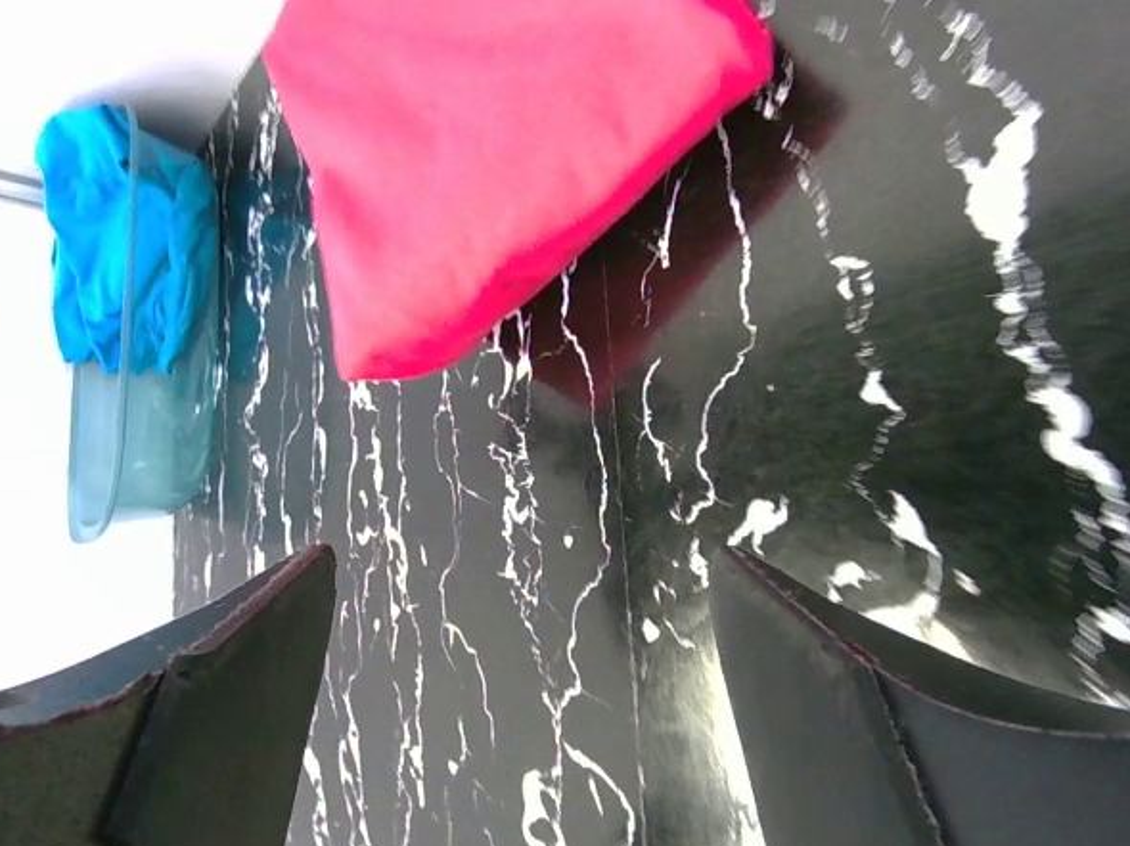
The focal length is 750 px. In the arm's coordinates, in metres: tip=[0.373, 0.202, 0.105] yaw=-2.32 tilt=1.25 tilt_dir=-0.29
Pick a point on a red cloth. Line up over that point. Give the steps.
Red cloth: pixel (475, 138)
Where the gripper would land: (793, 567)
Gap right in the picture ≈ -0.076 m
Gap up in the picture ≈ 0.145 m
Picture right, in the arm's axes = (cos(yaw), sin(yaw)) = (cos(-2.32), sin(-2.32)) = (-0.681, -0.732)
Picture up, in the arm's axes = (-sin(yaw), cos(yaw)) = (0.732, -0.681)
Move = gap right × picture right + gap up × picture up = -0.076 × (-0.681, -0.732) + 0.145 × (0.732, -0.681) = (0.158, -0.043) m
Target = tip + move = (0.373, 0.202) + (0.158, -0.043) = (0.531, 0.159) m
Length of the move = √(0.158² + (-0.043)²) = 0.164 m
Lined up already (within 0.02 m)? 0.164 ≥ 0.02, so no
